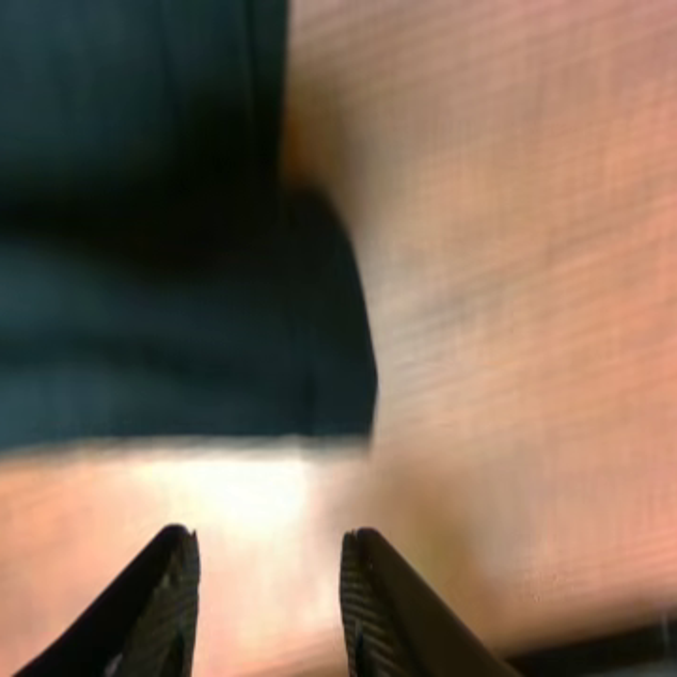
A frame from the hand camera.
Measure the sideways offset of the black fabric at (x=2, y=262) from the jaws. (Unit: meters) 0.075 m to the left
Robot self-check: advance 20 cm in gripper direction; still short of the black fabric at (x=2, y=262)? No
